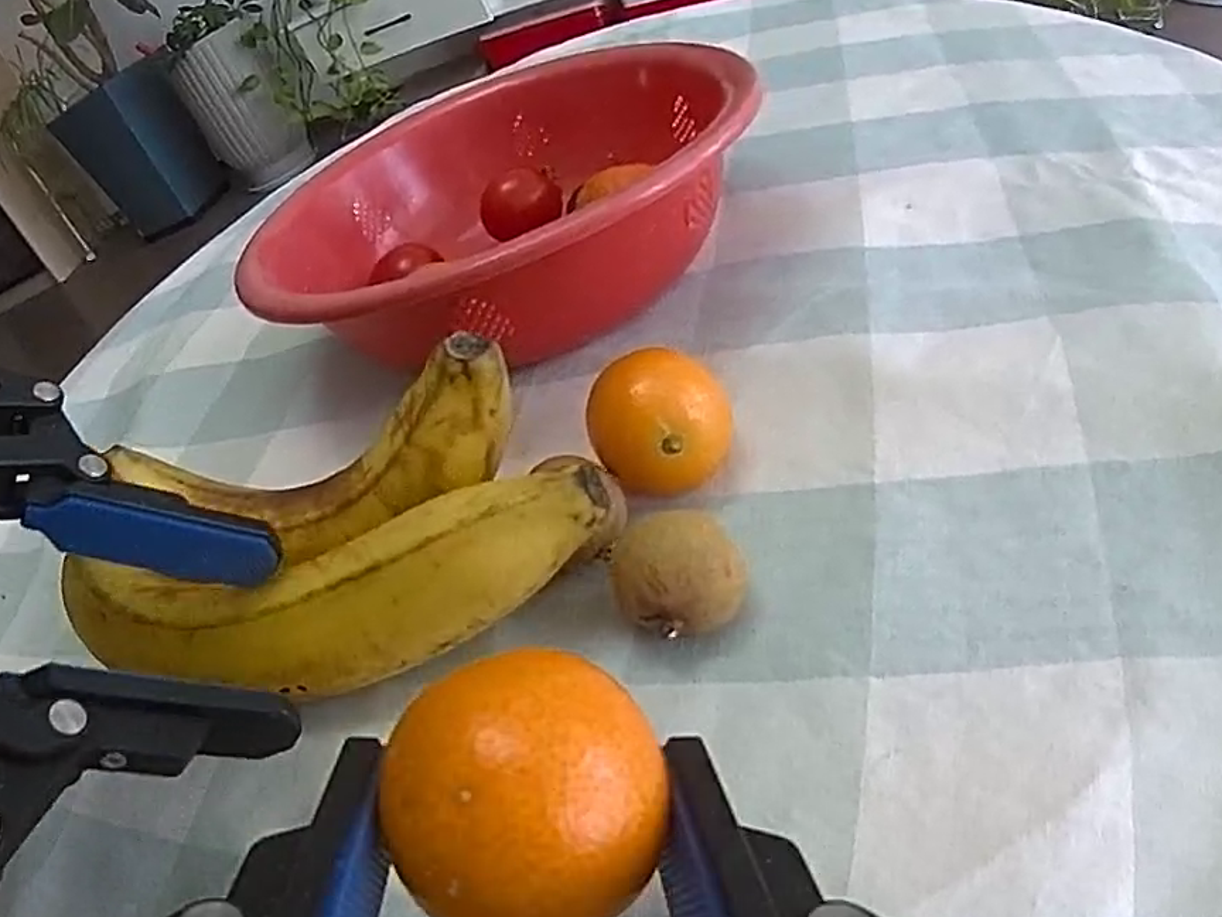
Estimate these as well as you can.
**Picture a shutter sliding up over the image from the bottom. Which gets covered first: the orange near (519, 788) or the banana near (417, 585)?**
the orange

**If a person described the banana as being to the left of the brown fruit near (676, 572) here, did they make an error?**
no

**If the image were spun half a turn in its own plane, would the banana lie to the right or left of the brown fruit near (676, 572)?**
right

